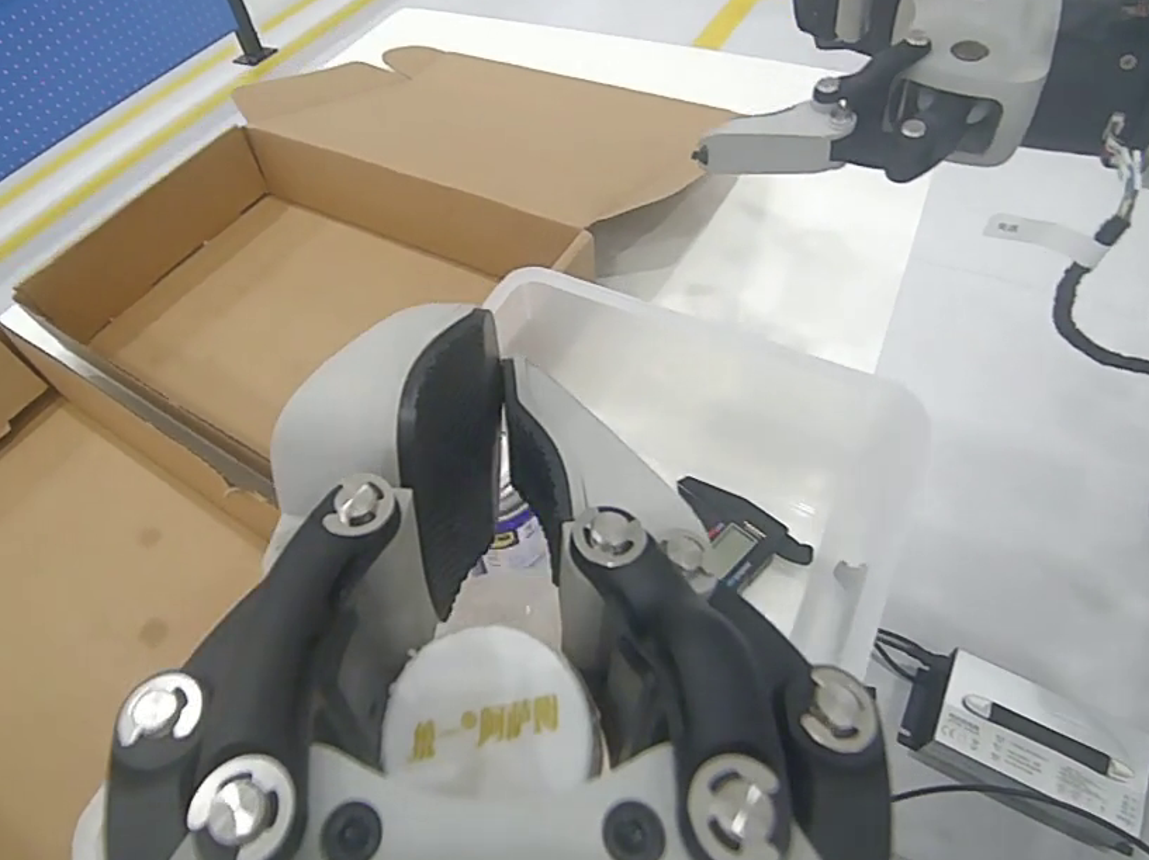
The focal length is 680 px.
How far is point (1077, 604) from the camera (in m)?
0.93
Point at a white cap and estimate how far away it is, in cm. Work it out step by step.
Position in the image: (490, 714)
Edges: (387, 711), (592, 711)
Size in pixels = 592 - 387 = 205 px
True size ~ 2.8 cm
Depth = focal length * true size / size in pixels = 680 * 2.8 / 205 = 9.3 cm
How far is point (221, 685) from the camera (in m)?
0.07
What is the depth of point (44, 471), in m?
0.42
